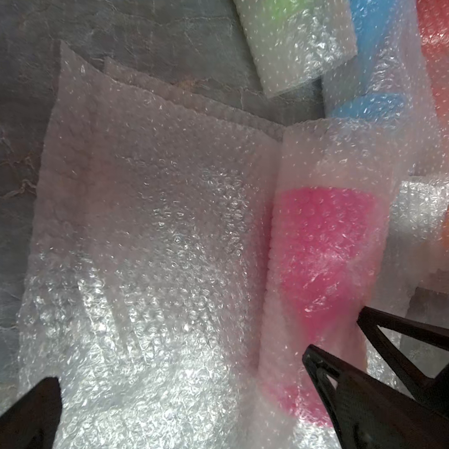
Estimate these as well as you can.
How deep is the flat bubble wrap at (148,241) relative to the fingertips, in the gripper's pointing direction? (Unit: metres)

0.136 metres.

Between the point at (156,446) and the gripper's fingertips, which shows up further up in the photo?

The gripper's fingertips are further up in the photo.

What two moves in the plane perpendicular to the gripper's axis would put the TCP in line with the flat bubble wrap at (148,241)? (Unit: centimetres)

The alignment correction needed for the flat bubble wrap at (148,241) in the gripper's frame is 4.1 centimetres left and 2.3 centimetres down.

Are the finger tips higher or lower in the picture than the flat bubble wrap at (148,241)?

The finger tips are lower in the picture.

